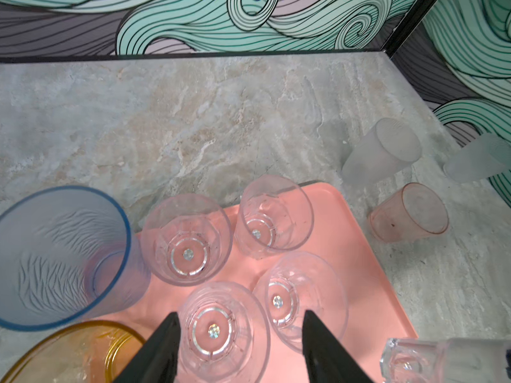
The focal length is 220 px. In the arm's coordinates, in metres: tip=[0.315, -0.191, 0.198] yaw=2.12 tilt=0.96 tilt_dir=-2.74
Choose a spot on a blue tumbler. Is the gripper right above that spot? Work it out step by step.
Blue tumbler: at (52, 259)
Where the gripper would land: (210, 315)
Error right in the picture ≈ -0.140 m
Error up in the picture ≈ 0.040 m
Picture right, in the arm's axes = (cos(yaw), sin(yaw)) = (cos(2.12), sin(2.12)) = (-0.522, 0.853)
Picture up, in the arm's axes = (-sin(yaw), cos(yaw)) = (-0.853, -0.522)
Move = error right * picture right + error up * picture up = -0.140 * (-0.522, 0.853) + 0.040 * (-0.853, -0.522) = (0.039, -0.140) m
Target = tip + move = (0.315, -0.191) + (0.039, -0.140) = (0.354, -0.331) m
Length of the move = sqrt(0.039^2 + (-0.140)^2) = 0.145 m
Lined up (within 0.02 m)? 0.145 >= 0.02, so no
